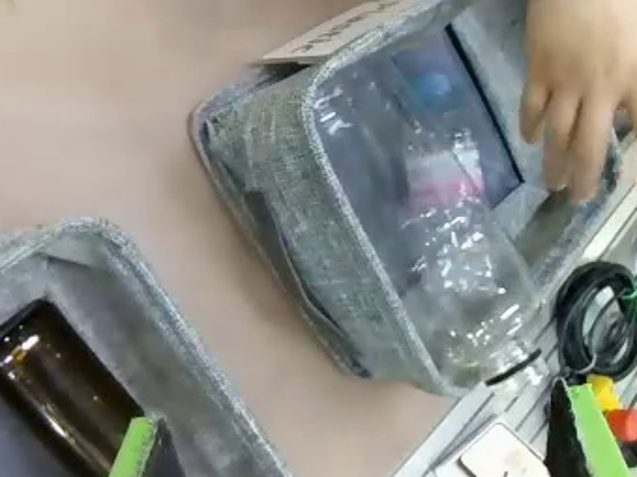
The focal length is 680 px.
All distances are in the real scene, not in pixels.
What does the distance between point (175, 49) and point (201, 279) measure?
0.166 meters

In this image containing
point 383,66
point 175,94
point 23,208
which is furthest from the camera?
point 383,66

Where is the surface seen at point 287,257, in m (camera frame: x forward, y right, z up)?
(0.461, -0.021, -0.013)

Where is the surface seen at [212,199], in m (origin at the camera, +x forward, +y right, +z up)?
(0.471, -0.074, 0.028)

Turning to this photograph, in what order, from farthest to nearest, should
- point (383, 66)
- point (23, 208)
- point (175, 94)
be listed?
1. point (383, 66)
2. point (175, 94)
3. point (23, 208)

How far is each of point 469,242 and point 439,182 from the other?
50mm

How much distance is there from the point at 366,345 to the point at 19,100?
280mm

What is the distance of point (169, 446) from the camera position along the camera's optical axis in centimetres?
13.7

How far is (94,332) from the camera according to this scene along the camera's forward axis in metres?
0.402

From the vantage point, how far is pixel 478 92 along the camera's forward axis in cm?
58.4

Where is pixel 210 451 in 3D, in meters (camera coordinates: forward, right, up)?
(0.425, -0.071, -0.139)

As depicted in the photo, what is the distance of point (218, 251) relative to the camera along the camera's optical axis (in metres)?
0.469

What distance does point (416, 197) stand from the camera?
0.504 metres

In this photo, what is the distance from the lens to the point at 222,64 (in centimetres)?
49.2

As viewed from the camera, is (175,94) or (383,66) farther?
(383,66)

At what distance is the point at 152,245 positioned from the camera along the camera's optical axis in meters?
0.440

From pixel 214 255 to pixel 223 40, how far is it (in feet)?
0.540

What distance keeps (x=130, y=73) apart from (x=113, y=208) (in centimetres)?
9.6

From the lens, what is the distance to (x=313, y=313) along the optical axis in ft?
1.593

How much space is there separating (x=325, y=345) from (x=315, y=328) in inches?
0.69

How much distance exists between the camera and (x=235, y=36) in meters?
0.503

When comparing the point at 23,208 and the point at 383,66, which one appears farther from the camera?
the point at 383,66
